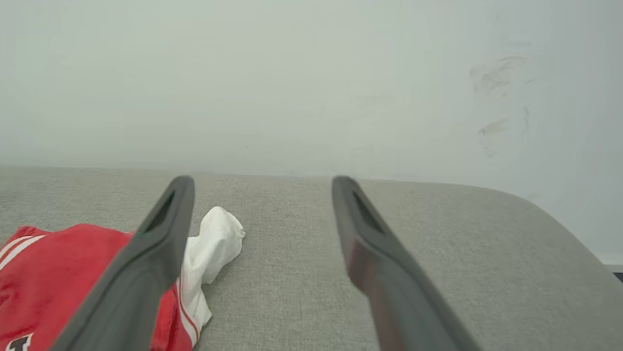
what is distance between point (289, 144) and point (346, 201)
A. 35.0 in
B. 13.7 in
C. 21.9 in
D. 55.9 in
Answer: C.
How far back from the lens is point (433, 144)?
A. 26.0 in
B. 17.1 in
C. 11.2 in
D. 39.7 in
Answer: A.
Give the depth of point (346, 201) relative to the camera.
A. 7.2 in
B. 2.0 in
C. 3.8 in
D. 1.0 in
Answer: C.
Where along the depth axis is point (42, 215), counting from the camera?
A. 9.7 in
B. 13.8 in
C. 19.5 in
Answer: B.
